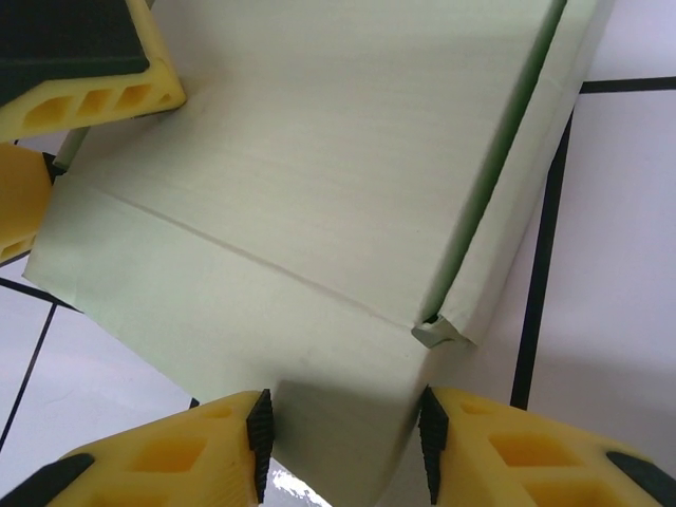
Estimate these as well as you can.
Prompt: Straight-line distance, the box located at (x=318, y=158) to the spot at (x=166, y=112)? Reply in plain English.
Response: About 2.5 inches, straight-line.

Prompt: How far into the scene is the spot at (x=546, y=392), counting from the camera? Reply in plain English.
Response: 3.9 inches from the camera.

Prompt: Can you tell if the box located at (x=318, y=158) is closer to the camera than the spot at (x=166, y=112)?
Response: Yes.

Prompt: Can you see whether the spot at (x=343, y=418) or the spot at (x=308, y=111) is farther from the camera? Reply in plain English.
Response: The spot at (x=308, y=111) sits farther back.

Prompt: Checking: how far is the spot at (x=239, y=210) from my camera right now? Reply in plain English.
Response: The camera is 4.4 inches from the spot at (x=239, y=210).

